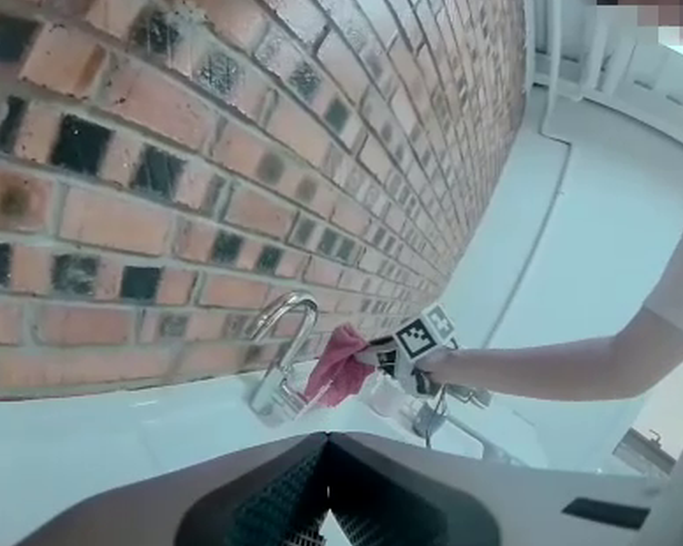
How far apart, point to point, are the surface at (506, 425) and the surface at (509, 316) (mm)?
626 millimeters
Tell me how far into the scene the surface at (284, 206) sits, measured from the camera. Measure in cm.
38.1 centimeters
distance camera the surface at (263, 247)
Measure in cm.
38.4 centimeters
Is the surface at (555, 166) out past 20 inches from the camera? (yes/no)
yes
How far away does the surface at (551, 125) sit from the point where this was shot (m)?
1.408 meters
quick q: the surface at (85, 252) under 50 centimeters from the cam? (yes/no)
yes
